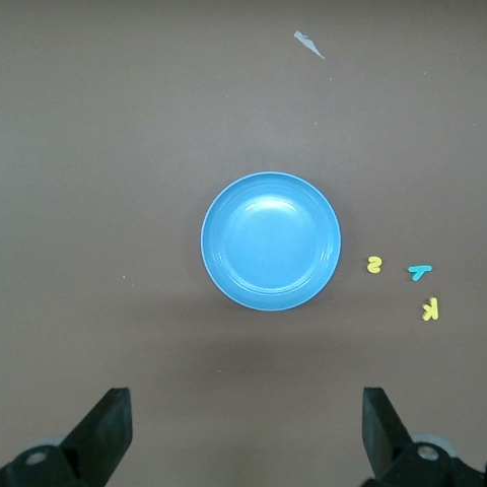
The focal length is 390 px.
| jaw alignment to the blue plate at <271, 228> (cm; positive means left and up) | -0.7, 5.4 |
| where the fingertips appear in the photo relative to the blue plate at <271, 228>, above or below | below |
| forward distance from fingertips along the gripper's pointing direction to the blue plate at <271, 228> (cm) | 41.5 |
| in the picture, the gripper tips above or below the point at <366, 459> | above |
